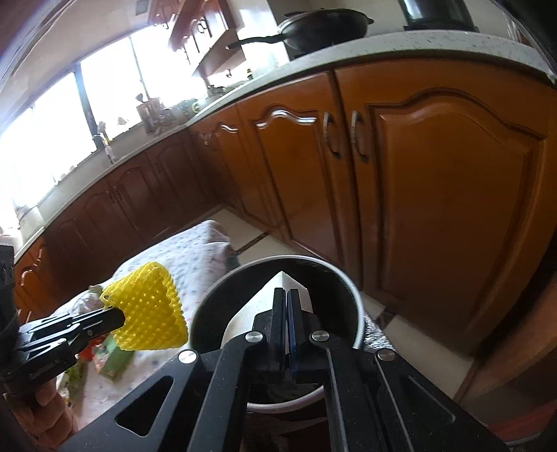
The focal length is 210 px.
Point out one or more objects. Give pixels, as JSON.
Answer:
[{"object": "yellow net", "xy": [150, 313]}, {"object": "white foam block", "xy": [257, 309]}]

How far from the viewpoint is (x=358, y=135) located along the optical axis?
0.373 m

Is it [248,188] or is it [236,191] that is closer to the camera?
[248,188]

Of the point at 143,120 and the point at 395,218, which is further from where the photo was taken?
the point at 143,120

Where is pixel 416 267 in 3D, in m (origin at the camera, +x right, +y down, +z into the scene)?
(0.322, 0.070, 0.443)

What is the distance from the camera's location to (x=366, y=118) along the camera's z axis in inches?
13.23

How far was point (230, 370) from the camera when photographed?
0.060 meters

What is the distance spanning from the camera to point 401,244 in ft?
1.477

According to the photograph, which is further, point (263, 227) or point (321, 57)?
point (263, 227)

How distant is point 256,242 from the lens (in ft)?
4.019

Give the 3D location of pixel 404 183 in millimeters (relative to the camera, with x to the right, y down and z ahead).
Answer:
(236, -107, 358)

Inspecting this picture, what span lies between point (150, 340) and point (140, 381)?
0.146m

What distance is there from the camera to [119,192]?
1181mm

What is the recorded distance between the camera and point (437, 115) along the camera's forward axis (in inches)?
8.83

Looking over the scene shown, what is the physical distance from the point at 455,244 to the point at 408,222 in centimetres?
11.8

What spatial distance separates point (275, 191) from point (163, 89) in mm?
1845

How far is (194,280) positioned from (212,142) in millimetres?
966

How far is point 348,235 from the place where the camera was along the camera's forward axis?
599 millimetres
